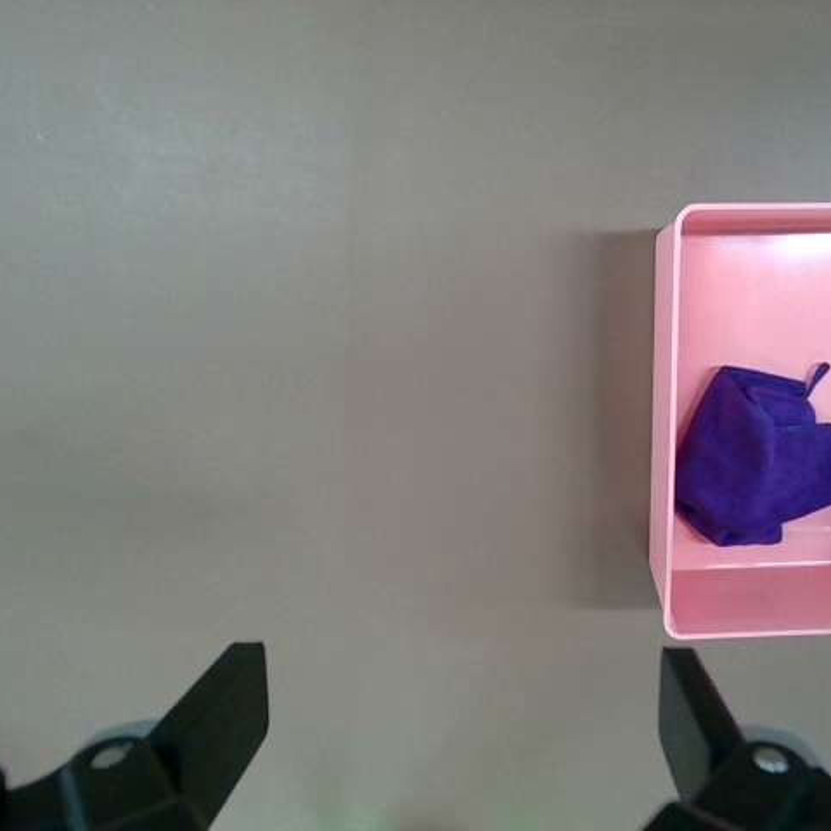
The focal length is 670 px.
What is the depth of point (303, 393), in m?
0.571
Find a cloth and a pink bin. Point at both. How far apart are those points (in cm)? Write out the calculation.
Cloth: at (762, 457), depth ≈ 53.7 cm
Pink bin: at (823, 606), depth ≈ 54.7 cm
Offset in the image plane ≈ 13.4 cm
Depth offset = 54.7 − 53.7 = 1.0 cm
Total distance = √(offset in the image plane² + depth offset²) = √(13.4² + 1.0²) = 13.4 cm
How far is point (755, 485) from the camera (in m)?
0.548
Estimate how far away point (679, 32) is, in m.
0.516
